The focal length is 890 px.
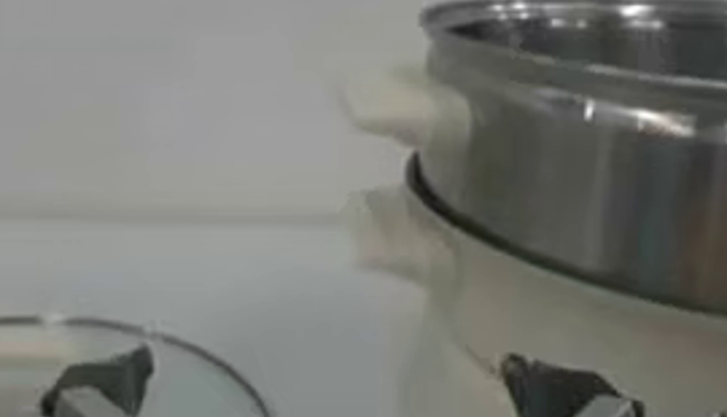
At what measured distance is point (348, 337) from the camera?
1.856 feet

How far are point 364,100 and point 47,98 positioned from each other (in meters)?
0.419

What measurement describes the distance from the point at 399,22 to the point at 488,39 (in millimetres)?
250

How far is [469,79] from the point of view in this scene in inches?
13.43

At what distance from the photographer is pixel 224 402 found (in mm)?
483

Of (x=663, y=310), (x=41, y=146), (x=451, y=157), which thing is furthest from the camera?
(x=41, y=146)

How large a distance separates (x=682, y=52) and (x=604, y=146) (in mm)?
235

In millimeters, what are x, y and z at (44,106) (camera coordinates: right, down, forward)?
(-258, -82, 694)

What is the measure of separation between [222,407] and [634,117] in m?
0.281

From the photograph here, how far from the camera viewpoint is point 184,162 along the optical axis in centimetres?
72.1

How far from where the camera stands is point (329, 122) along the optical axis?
72.1 cm

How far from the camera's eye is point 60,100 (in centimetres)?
69.4

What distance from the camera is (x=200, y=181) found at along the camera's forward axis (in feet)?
2.386

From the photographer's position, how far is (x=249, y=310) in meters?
0.596

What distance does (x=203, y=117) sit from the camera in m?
0.710

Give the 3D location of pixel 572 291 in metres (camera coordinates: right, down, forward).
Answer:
(0.071, 0.028, 0.316)

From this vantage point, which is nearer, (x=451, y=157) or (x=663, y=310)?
(x=663, y=310)

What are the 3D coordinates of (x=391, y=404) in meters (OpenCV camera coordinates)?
(0.014, 0.106, 0.491)

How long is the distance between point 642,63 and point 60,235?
17.86 inches

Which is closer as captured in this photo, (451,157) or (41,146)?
(451,157)

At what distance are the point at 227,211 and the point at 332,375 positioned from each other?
253 mm

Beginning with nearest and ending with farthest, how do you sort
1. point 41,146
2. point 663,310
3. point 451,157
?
point 663,310, point 451,157, point 41,146
